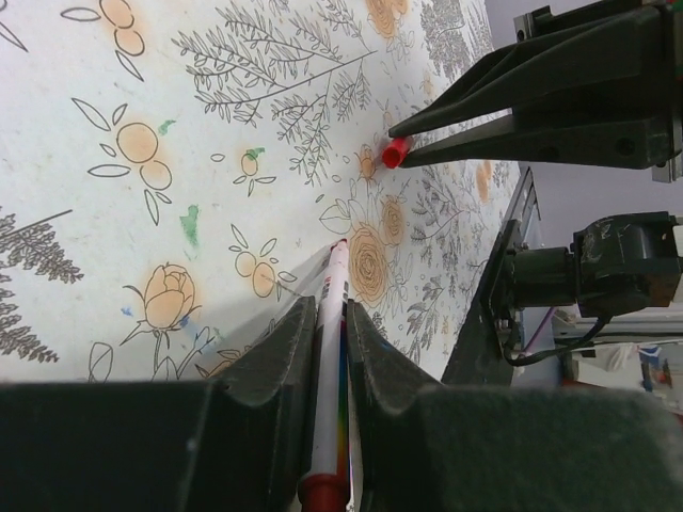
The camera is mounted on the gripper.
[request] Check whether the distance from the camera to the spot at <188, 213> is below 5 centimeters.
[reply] no
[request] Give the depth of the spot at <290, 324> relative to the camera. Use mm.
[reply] 114 millimeters
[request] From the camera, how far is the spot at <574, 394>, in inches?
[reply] 1.3 inches
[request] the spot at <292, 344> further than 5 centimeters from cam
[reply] yes
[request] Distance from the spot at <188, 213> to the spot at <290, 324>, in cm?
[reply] 4.7 centimeters
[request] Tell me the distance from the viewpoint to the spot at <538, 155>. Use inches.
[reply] 8.0 inches
